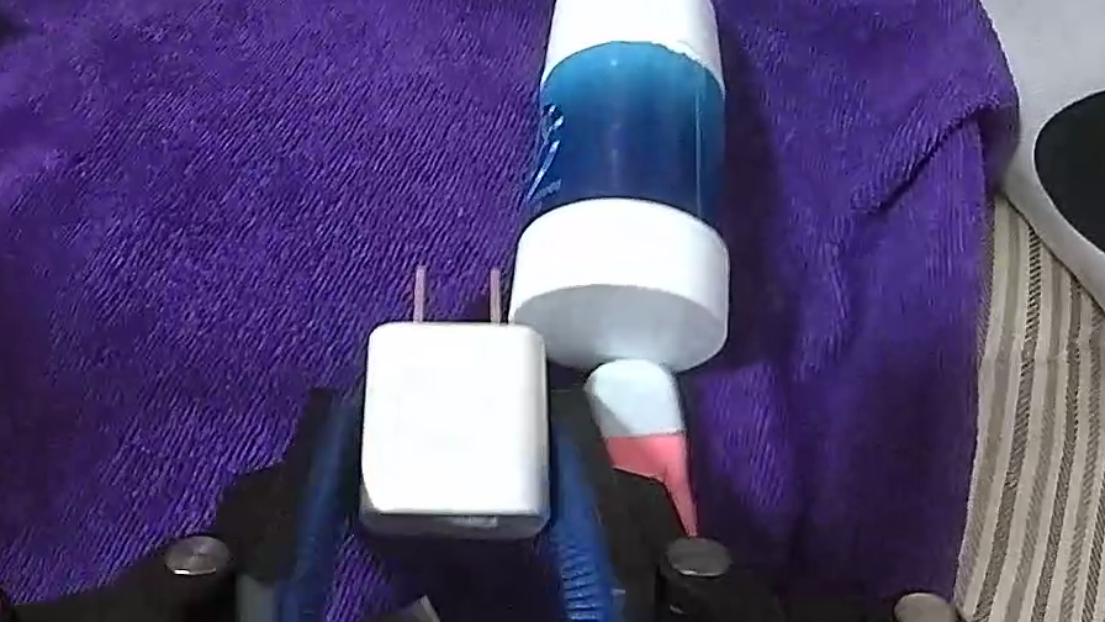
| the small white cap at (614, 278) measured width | 0.033 m |
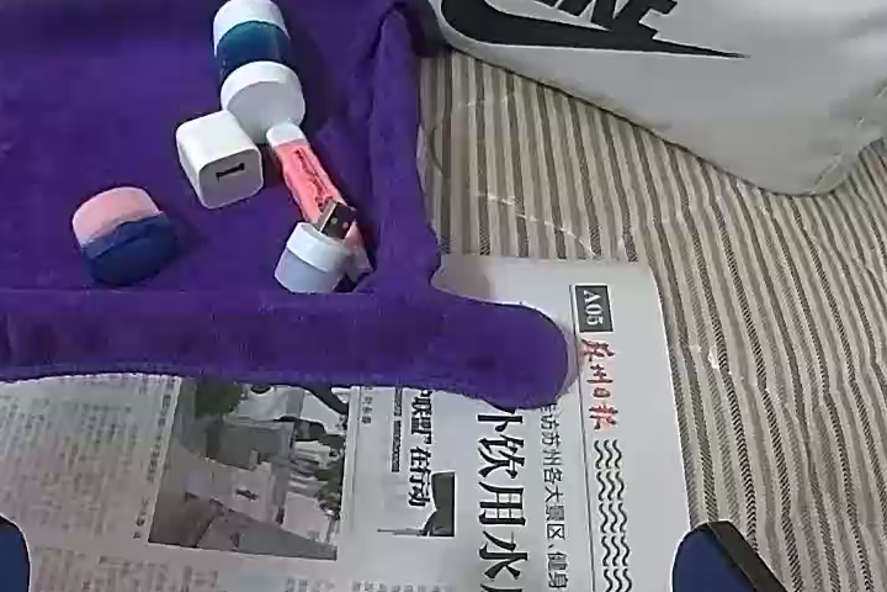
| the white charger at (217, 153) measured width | 0.029 m |
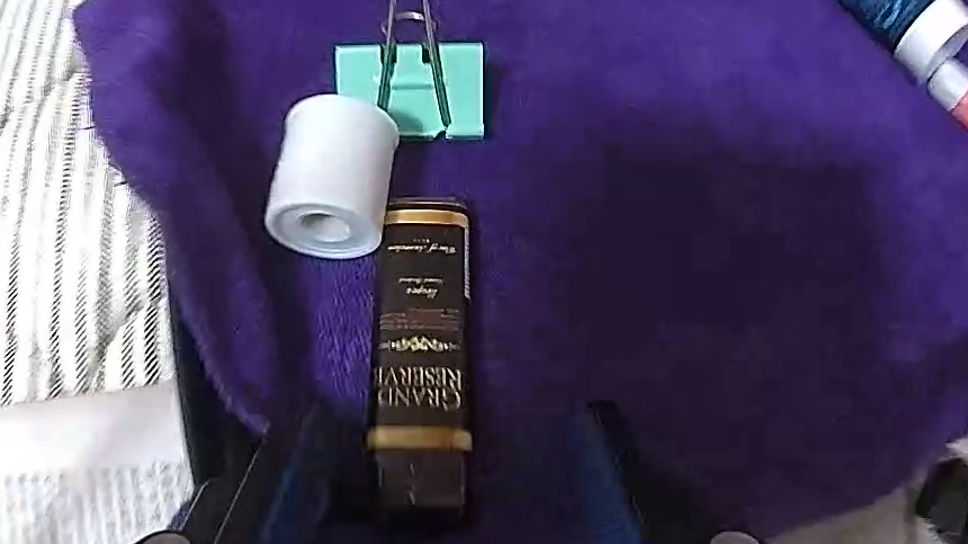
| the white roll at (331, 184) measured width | 0.027 m |
